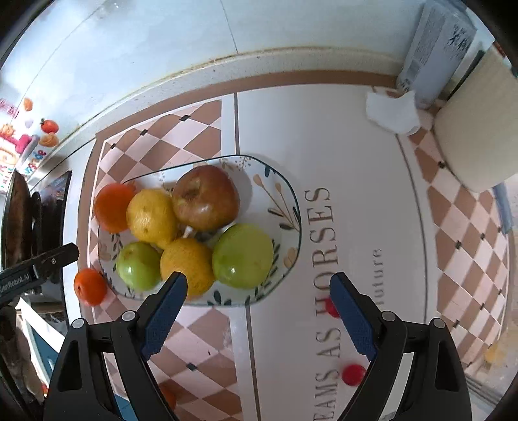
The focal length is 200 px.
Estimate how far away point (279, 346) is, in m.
0.19
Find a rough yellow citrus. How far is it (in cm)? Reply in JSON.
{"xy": [187, 256], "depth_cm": 16.5}
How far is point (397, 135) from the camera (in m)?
0.21
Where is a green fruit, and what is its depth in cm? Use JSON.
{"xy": [243, 252], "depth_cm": 15.9}
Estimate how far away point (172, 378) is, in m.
0.20
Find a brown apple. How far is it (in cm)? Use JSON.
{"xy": [206, 198], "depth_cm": 16.7}
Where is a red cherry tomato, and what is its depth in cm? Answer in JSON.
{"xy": [353, 373], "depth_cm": 15.4}
